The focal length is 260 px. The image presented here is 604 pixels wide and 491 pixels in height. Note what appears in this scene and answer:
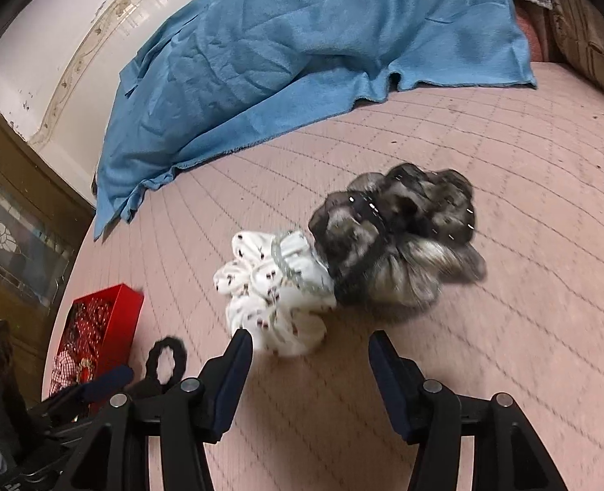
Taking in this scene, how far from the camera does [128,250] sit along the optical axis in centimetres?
37.8

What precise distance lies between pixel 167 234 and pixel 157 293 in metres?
0.097

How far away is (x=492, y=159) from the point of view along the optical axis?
0.161 meters

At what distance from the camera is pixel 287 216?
227 mm

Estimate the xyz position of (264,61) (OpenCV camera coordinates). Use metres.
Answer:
(-0.057, -0.274, 0.308)

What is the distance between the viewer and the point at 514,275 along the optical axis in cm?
11.2

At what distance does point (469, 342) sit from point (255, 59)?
0.414m

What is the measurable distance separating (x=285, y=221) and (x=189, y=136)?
329 mm

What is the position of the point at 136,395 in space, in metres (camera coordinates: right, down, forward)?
(-0.120, 0.103, 0.132)

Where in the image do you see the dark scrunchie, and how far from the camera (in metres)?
[402,238], 0.126 metres

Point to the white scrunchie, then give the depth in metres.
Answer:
(274,297), 0.147 metres

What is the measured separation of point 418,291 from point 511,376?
2.81 inches

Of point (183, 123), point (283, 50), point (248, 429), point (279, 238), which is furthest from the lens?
point (183, 123)

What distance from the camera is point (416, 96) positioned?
0.259 meters

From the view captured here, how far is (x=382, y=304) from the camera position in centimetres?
12.8

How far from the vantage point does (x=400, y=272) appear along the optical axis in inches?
4.79

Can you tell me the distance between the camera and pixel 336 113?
12.01 inches

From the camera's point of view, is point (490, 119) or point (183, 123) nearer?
point (490, 119)

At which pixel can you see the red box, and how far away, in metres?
[121,314], 0.233 metres

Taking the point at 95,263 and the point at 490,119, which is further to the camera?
the point at 95,263
